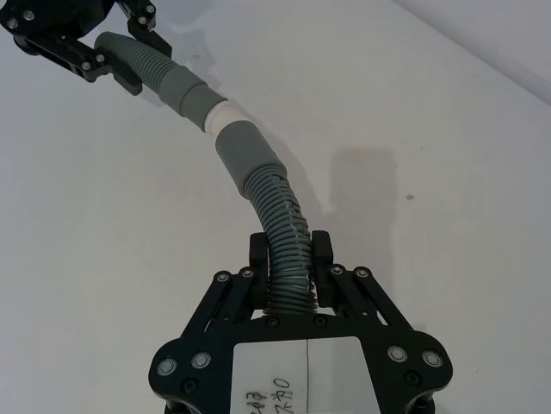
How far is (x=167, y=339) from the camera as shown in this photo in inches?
9.01

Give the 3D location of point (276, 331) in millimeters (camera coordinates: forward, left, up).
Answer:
(110, 0, -41)

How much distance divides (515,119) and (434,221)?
0.113m

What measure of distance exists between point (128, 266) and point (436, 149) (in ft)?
0.831

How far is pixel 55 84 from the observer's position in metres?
0.355

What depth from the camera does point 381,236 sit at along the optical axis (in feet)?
0.783

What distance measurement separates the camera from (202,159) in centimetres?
28.7

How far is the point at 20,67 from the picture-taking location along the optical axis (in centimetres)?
37.6

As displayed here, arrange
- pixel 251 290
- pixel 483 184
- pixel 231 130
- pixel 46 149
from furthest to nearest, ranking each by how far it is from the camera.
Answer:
pixel 46 149, pixel 483 184, pixel 231 130, pixel 251 290

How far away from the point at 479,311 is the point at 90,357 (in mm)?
260

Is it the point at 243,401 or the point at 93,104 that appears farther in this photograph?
the point at 93,104

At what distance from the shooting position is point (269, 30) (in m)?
0.345

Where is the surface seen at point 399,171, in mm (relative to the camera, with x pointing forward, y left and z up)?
(258, -94, 27)

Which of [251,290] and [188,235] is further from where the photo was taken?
[188,235]

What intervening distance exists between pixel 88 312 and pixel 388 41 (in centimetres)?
34.6

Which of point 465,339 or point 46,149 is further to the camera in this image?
point 46,149

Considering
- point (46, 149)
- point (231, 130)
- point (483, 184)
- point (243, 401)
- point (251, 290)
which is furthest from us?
point (46, 149)

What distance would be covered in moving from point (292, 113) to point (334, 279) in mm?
187

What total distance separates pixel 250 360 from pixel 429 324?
154mm

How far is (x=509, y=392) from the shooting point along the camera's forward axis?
0.626 ft

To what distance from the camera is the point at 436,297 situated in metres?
0.217

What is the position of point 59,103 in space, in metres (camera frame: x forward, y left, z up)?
(0.342, 0.222, 0.105)

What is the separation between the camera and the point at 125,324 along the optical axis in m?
0.238
